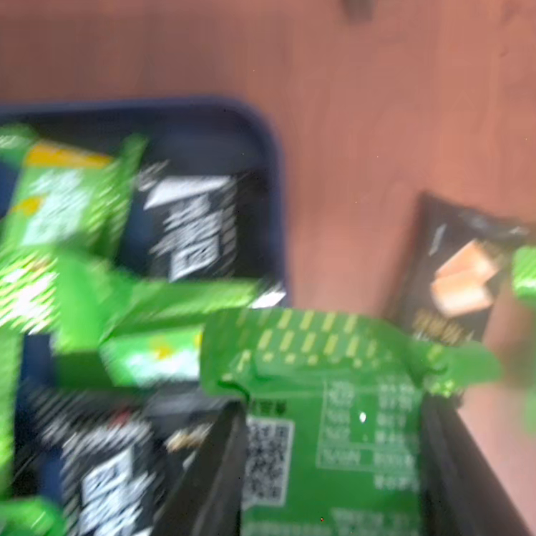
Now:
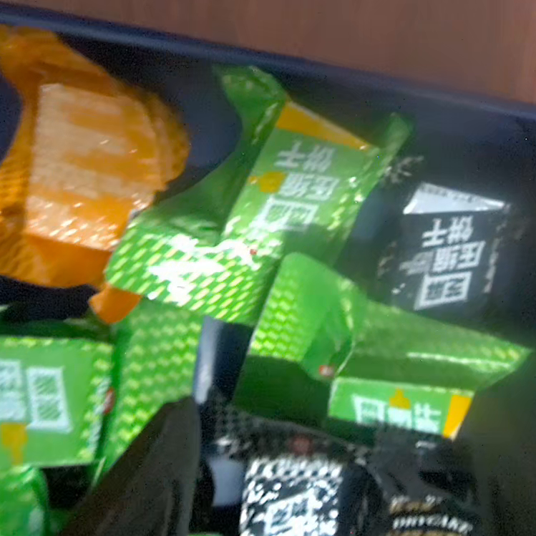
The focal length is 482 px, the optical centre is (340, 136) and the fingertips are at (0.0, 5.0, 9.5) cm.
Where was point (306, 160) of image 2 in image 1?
[57, 182]
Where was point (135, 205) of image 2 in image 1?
out of view
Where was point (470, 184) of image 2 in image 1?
[203, 172]
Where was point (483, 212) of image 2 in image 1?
[212, 190]
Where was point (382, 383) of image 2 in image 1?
[147, 339]
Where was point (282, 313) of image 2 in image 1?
[66, 306]
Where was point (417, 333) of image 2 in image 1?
[176, 297]
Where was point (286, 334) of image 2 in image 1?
[79, 325]
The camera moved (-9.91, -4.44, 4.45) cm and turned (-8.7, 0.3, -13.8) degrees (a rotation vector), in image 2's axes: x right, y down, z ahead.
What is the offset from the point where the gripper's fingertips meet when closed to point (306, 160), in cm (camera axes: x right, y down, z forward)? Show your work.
In image 1: (57, 182)
Lens distortion: small
With the camera's turn undone = (57, 182) rotated by (8.7, -0.3, 13.8) degrees = (57, 39)
Disparity in x = 57 - 306 = -249 px
Pixels from centre = 57 - 340 = -283 px
Depth = (focal length · move right - pixels from centre · move ahead) / disparity = (482 · (-9.91) - (-283) · 4.45) / (-249) = (-4776.62 - (-1259.35)) / (-249) = -3517.27 / (-249) = 14.1 cm
Right of the camera = (x - centre x) · depth / focal length = (306 - 340) · 14.1 / 482 = -1.0 cm
Down from the camera = (y - centre y) · depth / focal length = (160 - 136) · 14.1 / 482 = 0.7 cm
Offset = (right, down, depth) - fingertips = (-1.0, 0.7, 14.1) - (0.0, 5.0, 9.5) = (-1.0, -4.3, 4.6) cm
Between the fingers? no
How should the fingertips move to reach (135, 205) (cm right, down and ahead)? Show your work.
In image 1: out of view, so can't triangulate
Depth by eye ≈ 13.7 cm
Right of the camera ≈ -5.8 cm
Down from the camera ≈ 1.8 cm
Offset = (right, down, depth) - fingertips = (-5.8, 1.8, 13.7) - (0.0, 5.0, 9.5) = (-5.8, -3.2, 4.2) cm
Between the fingers? no
